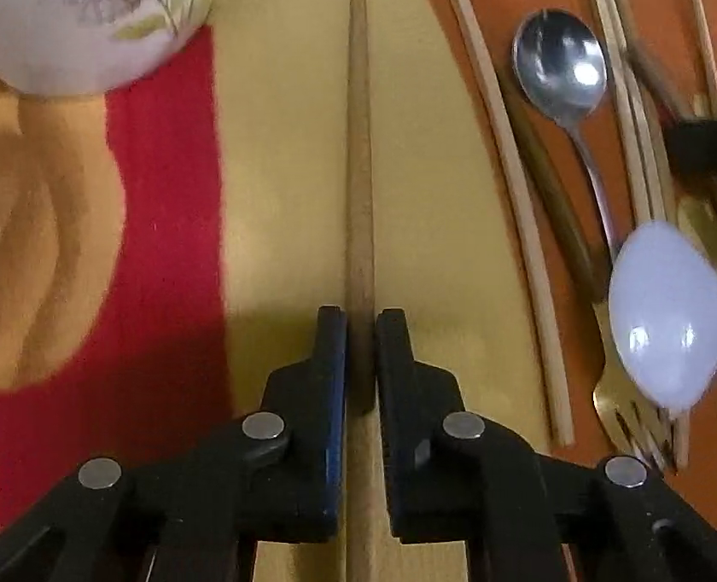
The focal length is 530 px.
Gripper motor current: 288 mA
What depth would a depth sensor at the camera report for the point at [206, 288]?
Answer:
approx. 0.132 meters
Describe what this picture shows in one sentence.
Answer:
A black two-jawed gripper is positioned around a thin wooden stick above a colourful cloth, with spoons, a fork and more sticks on the right and part of a floral white container at the top left.
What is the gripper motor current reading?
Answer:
The gripper motor current is 288 mA.
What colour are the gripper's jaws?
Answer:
The gripper's jaws are mostly black.
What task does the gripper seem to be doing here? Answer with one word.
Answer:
Grasping
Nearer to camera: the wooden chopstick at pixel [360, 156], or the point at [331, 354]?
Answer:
the point at [331, 354]
